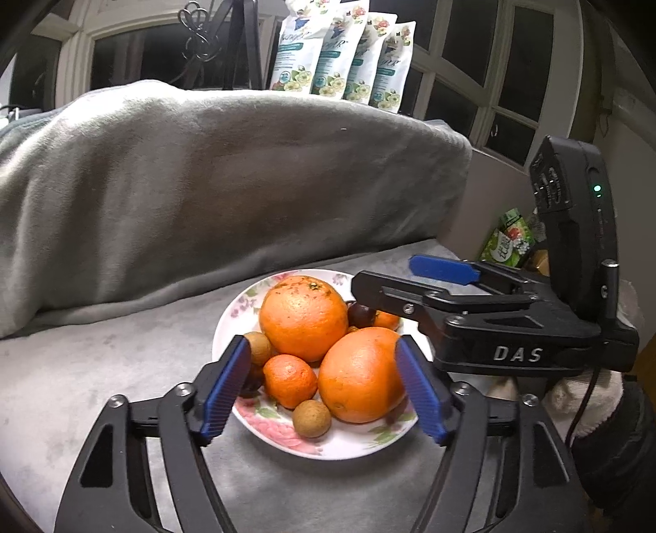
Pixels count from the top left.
the spot at x=205, y=420/the spot at x=301, y=389 farther from lens: The spot at x=301, y=389.
depth to the spot at x=339, y=388: 0.143 m.
viewer distance to the spot at x=347, y=465: 0.142 m.
the spot at x=470, y=146 vs the spot at x=348, y=398 depth delta: 0.190 m.
3D dist the spot at x=301, y=389 to the spot at x=470, y=146: 0.424 m.
